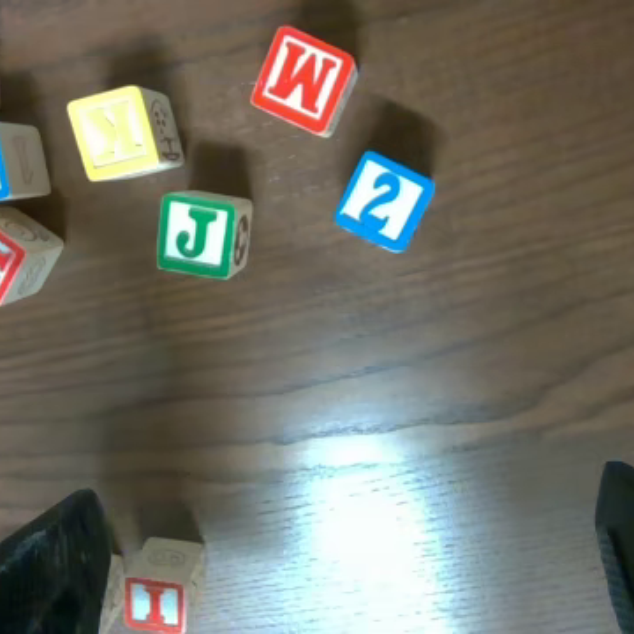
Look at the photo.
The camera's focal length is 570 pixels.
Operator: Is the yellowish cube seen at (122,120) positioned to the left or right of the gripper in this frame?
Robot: left
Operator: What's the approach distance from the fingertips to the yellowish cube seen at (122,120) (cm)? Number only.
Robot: 15
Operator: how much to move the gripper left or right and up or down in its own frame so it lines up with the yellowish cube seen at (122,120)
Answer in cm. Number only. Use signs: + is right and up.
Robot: (-8, 5)
